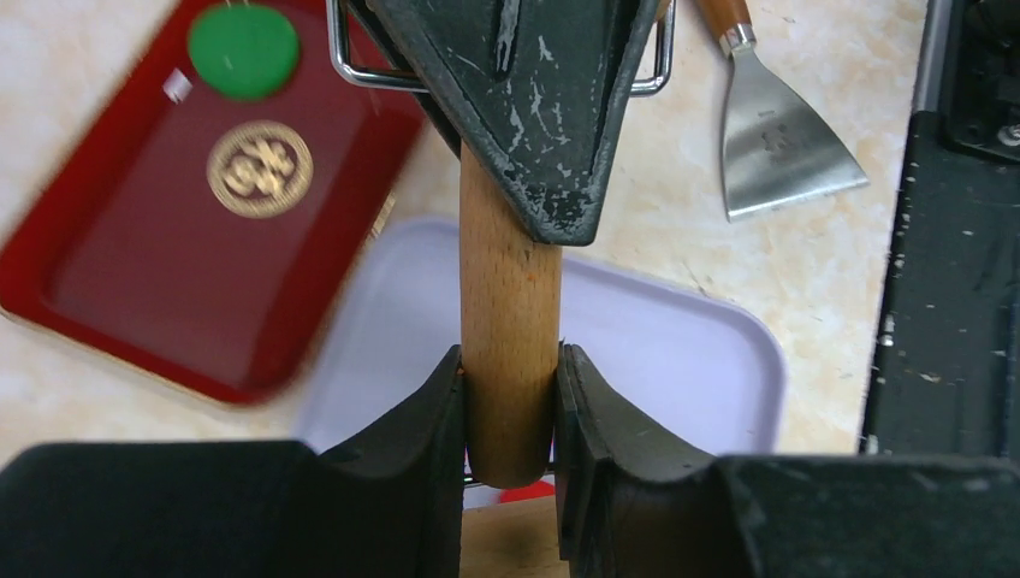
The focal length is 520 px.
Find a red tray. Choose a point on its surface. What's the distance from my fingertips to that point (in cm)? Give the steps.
Where the fingertips would meet: at (518, 356), depth ≈ 14.9 cm
Red tray: at (178, 271), depth ≈ 27.1 cm
Forward = object depth - fingertip depth = 27.1 - 14.9 = 12.2 cm
Right of the fingertips ≈ -17.9 cm
Down from the fingertips ≈ -2.8 cm
Straight-line distance = √(forward² + right² + down²) = √(12.2² + (-17.9)² + (-2.8)²) = 21.8 cm
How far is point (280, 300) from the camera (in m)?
0.268
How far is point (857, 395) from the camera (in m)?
0.268
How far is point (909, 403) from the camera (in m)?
0.266
